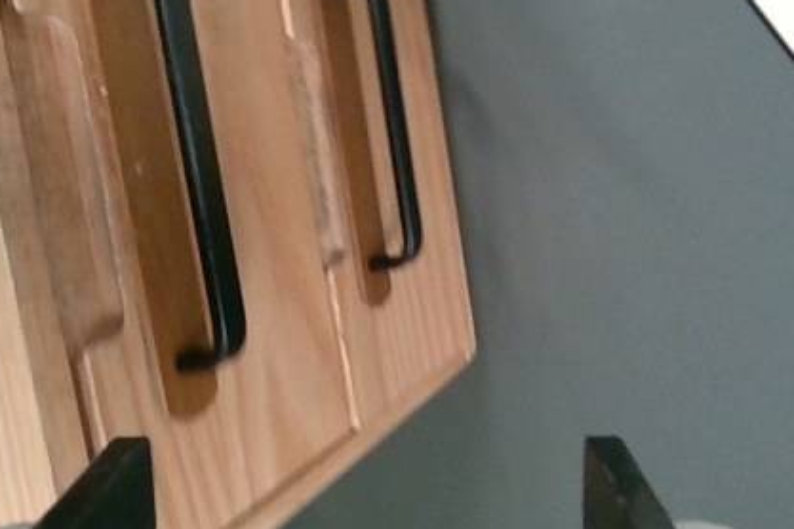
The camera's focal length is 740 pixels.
Input: What advance is still needed to bring the fingertips level with the handle near [227, 307]? Measure in centimetres.
Output: Roughly 13cm.
Input: Where does the handle near [227, 307] sit, left or right, with respect to the gripper?
Output: Left.
